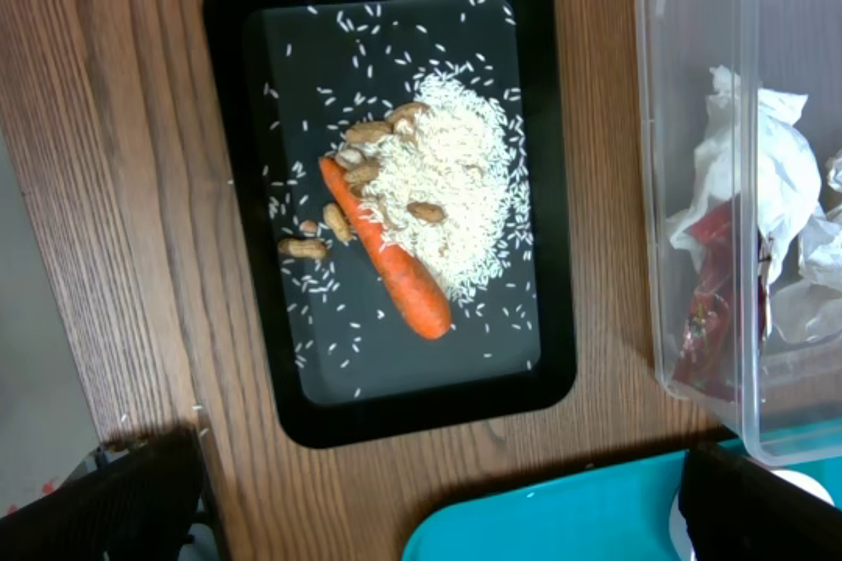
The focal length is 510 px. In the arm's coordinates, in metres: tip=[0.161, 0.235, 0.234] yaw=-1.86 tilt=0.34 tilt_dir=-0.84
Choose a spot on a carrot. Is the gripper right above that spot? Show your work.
Carrot: pixel (418, 298)
Where the gripper would land: (374, 274)
Offset right in the image ~ 0.026 m
Offset up in the image ~ -0.012 m
Image right, in the arm's axes = (cos(yaw), sin(yaw)) = (cos(-1.86), sin(-1.86)) = (-0.285, -0.958)
Image up, in the arm's axes = (-sin(yaw), cos(yaw)) = (0.958, -0.285)
Move = offset right * image right + offset up * image up = 0.026 * (-0.285, -0.958) + (-0.012) * (0.958, -0.285) = (-0.019, -0.021) m
Goal = tip + move = (0.161, 0.235) + (-0.019, -0.021) = (0.142, 0.214) m
Length of the move = sqrt((-0.019)**2 + (-0.021)**2) = 0.028 m
Lined up (within 0.02 m)? 0.028 >= 0.02, so no
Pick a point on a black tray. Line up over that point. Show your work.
Black tray: pixel (498, 368)
Where the gripper would land: (374, 274)
Offset right in the image ~ 0.085 m
Offset up in the image ~ -0.069 m
Image right, in the arm's axes = (cos(yaw), sin(yaw)) = (cos(-1.86), sin(-1.86)) = (-0.285, -0.958)
Image up, in the arm's axes = (-sin(yaw), cos(yaw)) = (0.958, -0.285)
Move = offset right * image right + offset up * image up = 0.085 * (-0.285, -0.958) + (-0.069) * (0.958, -0.285) = (-0.090, -0.062) m
Goal = tip + move = (0.161, 0.235) + (-0.090, -0.062) = (0.071, 0.173) m
Length of the move = sqrt((-0.090)**2 + (-0.062)**2) = 0.109 m
Lined up already (within 0.02 m)? 0.109 >= 0.02, so no
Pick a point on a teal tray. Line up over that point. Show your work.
Teal tray: pixel (591, 515)
Where the gripper would land: (374, 274)
Offset right in the image ~ 0.164 m
Offset up in the image ~ -0.192 m
Image right, in the arm's axes = (cos(yaw), sin(yaw)) = (cos(-1.86), sin(-1.86)) = (-0.285, -0.958)
Image up, in the arm's axes = (-sin(yaw), cos(yaw)) = (0.958, -0.285)
Move = offset right * image right + offset up * image up = 0.164 * (-0.285, -0.958) + (-0.192) * (0.958, -0.285) = (-0.231, -0.102) m
Goal = tip + move = (0.161, 0.235) + (-0.231, -0.102) = (-0.070, 0.133) m
Length of the move = sqrt((-0.231)**2 + (-0.102)**2) = 0.253 m
Lined up already (within 0.02 m)? 0.253 >= 0.02, so no
